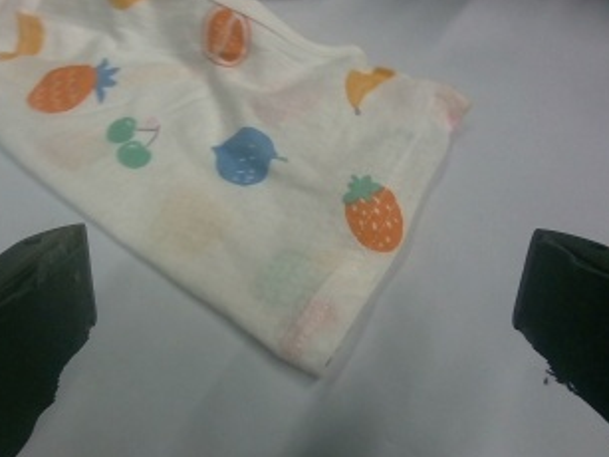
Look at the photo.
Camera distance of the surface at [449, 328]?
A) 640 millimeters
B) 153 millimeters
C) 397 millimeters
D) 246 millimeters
B) 153 millimeters
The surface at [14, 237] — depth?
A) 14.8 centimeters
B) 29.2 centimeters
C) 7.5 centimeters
A) 14.8 centimeters
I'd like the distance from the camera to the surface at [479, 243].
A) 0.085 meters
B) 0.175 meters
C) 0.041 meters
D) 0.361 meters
B) 0.175 meters
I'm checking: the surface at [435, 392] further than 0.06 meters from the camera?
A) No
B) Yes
B) Yes
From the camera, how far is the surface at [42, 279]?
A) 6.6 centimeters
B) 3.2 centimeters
A) 6.6 centimeters
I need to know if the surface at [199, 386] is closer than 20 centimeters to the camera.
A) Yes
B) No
A) Yes
